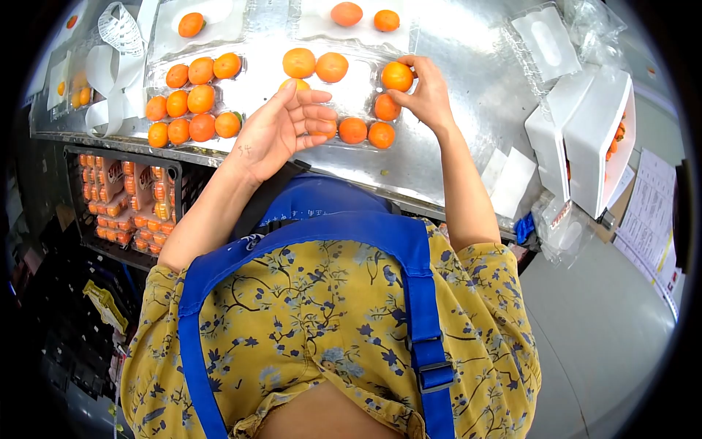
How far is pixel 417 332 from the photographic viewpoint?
0.144 meters

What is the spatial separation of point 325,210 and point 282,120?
122mm

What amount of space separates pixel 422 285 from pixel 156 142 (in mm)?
473

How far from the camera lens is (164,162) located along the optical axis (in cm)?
32.2

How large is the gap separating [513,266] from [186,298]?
361mm

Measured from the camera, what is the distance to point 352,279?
6.94 inches

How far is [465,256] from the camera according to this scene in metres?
0.280

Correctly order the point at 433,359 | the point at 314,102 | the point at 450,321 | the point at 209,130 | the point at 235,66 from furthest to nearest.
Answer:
the point at 209,130 → the point at 235,66 → the point at 314,102 → the point at 450,321 → the point at 433,359

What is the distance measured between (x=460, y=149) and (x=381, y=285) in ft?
0.756

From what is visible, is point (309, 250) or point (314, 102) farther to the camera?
point (314, 102)

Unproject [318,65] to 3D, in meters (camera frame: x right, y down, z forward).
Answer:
(-0.047, -0.238, 0.292)

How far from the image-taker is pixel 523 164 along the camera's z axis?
488 mm

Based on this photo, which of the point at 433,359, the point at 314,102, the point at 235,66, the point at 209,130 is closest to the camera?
the point at 433,359

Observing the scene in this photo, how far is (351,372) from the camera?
0.478 feet

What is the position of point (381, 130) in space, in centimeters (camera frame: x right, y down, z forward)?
(5.9, -15.2, 37.1)

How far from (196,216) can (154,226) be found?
0.373 m

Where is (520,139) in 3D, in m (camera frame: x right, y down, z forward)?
(0.466, -0.211, 0.449)

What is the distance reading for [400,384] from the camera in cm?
12.2

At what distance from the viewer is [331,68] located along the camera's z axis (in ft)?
0.950

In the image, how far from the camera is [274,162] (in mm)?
247

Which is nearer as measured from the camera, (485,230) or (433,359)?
(433,359)

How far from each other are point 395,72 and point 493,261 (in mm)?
311
